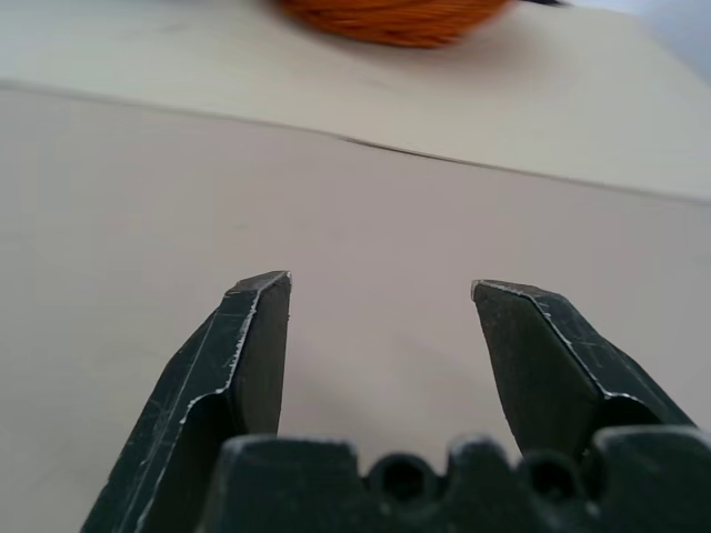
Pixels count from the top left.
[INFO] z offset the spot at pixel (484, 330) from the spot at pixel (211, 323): 28 mm
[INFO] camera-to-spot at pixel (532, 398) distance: 75 mm
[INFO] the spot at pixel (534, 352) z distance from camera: 74 mm
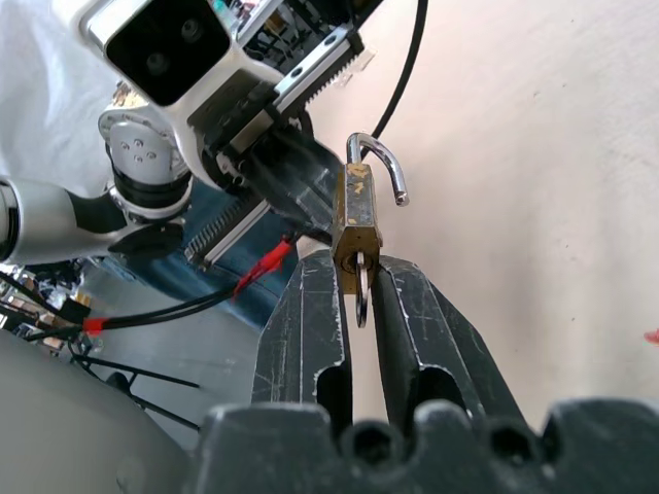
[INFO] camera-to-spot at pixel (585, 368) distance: 168 mm
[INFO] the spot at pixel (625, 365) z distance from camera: 160 mm
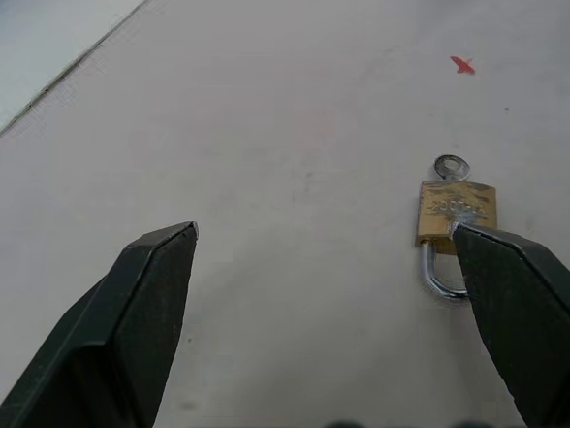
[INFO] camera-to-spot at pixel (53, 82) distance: 221 mm
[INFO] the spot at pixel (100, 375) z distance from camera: 60 mm
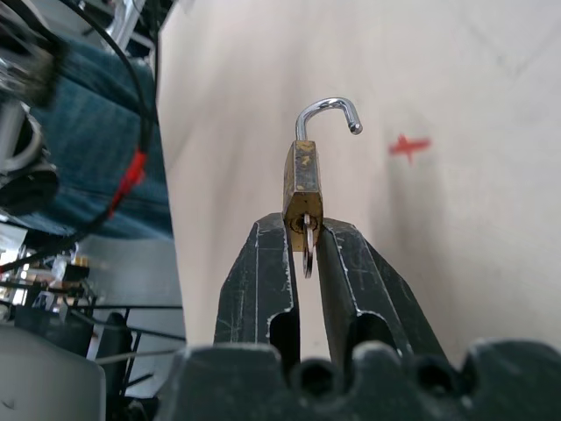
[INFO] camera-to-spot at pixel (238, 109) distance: 251 mm
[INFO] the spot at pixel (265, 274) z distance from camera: 67 mm
